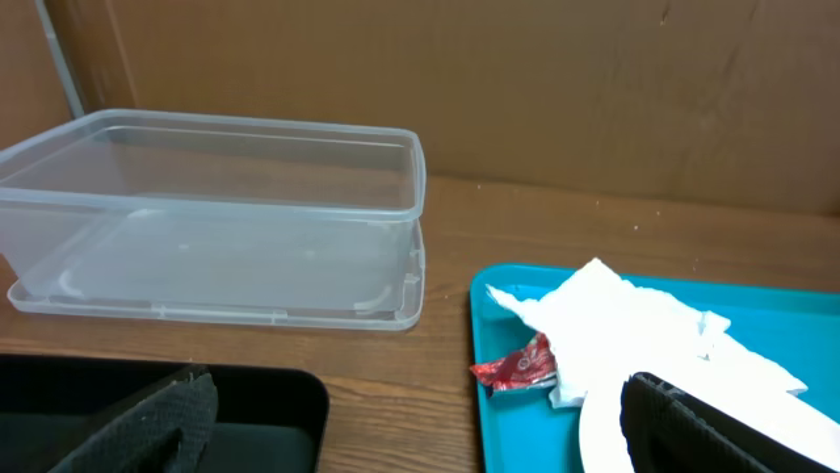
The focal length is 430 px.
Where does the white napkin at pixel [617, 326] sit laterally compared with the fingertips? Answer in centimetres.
right 15.3cm
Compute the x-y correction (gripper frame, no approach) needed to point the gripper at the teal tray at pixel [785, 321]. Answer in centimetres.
right 33.4cm, then down 16.7cm
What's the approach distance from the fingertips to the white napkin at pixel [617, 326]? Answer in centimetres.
19.8cm
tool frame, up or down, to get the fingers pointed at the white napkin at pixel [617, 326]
down
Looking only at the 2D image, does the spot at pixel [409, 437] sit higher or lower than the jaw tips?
lower
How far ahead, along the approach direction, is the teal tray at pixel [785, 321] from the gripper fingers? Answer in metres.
0.244m
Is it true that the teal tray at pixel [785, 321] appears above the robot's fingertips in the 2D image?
yes
